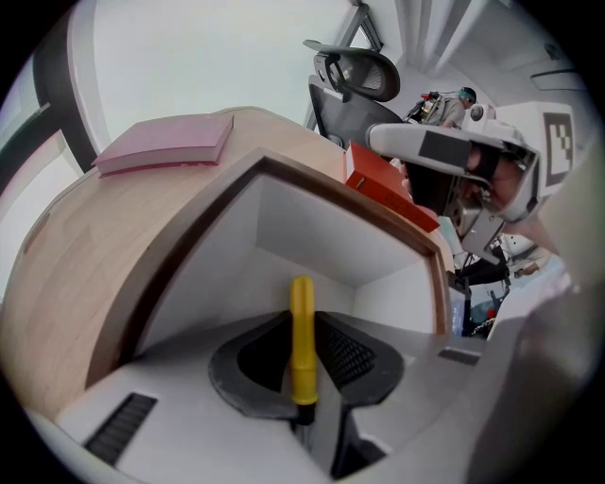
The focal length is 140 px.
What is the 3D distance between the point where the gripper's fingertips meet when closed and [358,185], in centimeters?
22.1

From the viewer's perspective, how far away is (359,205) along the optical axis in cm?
6.7

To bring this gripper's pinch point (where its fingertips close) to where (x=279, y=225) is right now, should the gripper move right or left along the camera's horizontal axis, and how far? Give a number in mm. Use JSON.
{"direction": "left", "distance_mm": 23}

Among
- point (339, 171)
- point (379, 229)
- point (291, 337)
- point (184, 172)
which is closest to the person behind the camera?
point (379, 229)

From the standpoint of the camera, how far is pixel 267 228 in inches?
4.10

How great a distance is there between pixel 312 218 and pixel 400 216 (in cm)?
27.1

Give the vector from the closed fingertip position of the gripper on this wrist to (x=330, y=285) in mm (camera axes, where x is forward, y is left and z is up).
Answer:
(27, -21, 10)

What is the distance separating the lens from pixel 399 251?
0.08 m

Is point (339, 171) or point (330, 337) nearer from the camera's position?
point (330, 337)

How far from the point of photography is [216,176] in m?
0.17

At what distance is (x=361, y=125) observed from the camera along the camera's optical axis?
0.40 metres

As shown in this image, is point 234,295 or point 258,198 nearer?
point 258,198

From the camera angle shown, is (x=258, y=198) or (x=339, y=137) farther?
(x=339, y=137)

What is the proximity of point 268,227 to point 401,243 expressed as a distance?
0.09 metres

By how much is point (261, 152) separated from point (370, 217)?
0.209 feet

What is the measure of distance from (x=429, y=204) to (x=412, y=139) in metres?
0.08

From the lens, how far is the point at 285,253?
129mm

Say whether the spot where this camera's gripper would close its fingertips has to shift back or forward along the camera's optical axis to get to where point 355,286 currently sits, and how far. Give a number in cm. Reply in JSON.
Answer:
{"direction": "forward", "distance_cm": 2.8}

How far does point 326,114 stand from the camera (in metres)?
0.52

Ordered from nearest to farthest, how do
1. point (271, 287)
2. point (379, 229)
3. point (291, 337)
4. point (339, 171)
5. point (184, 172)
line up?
point (379, 229), point (291, 337), point (271, 287), point (184, 172), point (339, 171)

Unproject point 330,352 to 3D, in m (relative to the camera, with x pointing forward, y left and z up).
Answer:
(0.077, -0.019, -0.071)

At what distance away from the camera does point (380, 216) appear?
68 mm

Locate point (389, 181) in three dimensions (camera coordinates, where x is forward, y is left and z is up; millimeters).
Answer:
(248, -178, 120)

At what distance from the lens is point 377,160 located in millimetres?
295

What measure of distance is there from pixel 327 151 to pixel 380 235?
309mm

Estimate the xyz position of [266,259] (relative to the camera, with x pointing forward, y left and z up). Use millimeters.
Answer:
(131, 33, -17)
